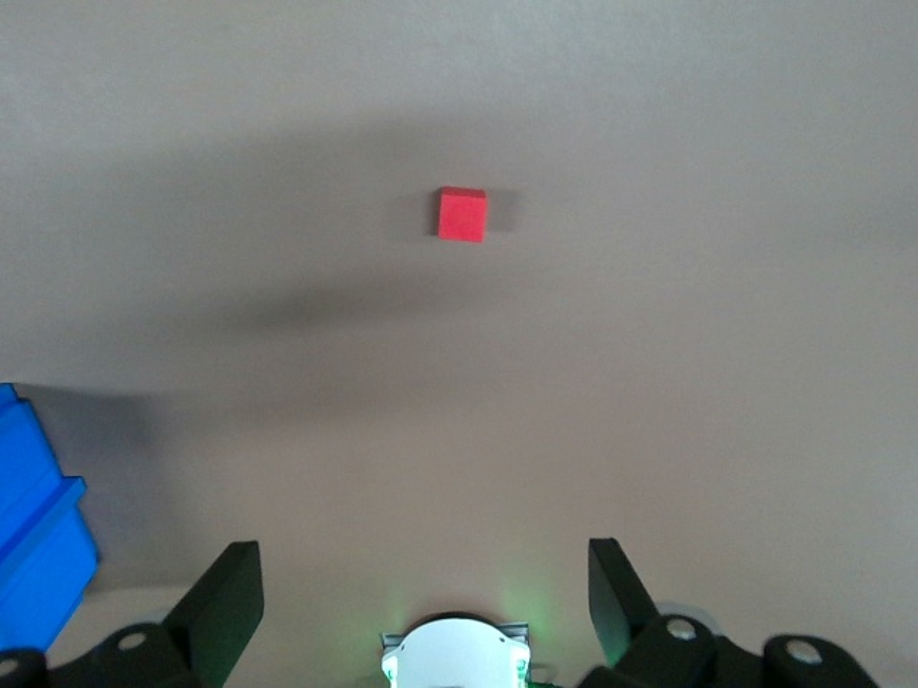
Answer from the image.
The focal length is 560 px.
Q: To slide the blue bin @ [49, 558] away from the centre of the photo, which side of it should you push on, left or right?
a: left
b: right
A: b
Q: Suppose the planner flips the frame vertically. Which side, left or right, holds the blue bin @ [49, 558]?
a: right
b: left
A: b
